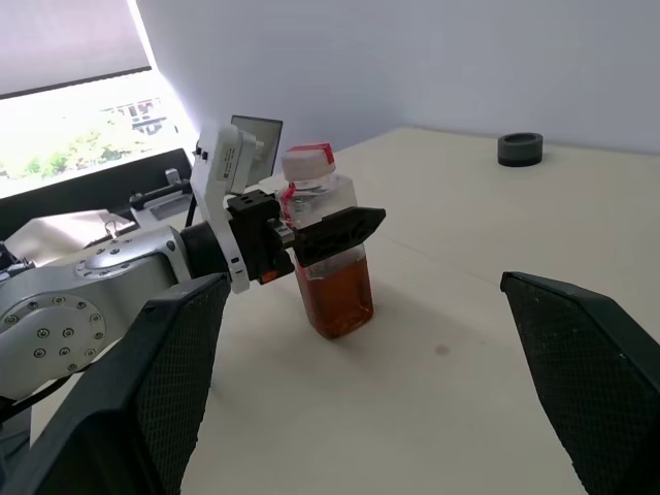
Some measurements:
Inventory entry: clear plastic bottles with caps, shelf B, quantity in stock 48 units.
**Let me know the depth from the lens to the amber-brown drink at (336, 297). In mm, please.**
About 346 mm

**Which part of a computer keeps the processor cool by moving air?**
The fan

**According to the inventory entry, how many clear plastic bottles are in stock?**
There are 48 units in stock.

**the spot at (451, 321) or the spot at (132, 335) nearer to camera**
The spot at (132, 335)

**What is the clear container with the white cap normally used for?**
Holding liquids

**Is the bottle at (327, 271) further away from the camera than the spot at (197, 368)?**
Yes

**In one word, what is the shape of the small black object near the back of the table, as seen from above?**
Round

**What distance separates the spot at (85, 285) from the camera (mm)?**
About 236 mm

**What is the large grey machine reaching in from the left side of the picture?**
It is a robotic arm.

